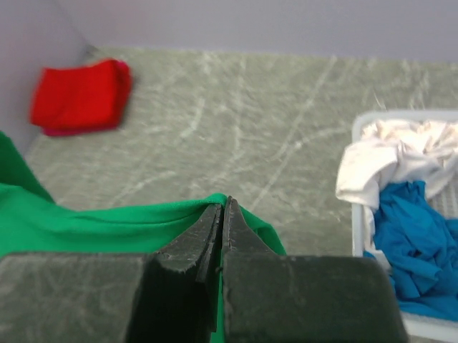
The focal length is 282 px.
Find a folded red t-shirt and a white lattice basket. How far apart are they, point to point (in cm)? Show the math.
Folded red t-shirt: pixel (82, 96), depth ≈ 76.5 cm
White lattice basket: pixel (358, 215), depth ≈ 43.7 cm
Offset across the image ≈ 66.7 cm
Depth offset = 76.5 − 43.7 = 32.8 cm
Distance = √(offset across the image² + depth offset²) = √(66.7² + 32.8²) = 74.3 cm
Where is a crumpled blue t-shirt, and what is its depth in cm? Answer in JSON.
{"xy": [411, 244], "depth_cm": 42.1}
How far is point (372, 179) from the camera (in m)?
0.424
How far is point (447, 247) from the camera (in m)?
0.424
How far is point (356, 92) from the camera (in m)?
0.653
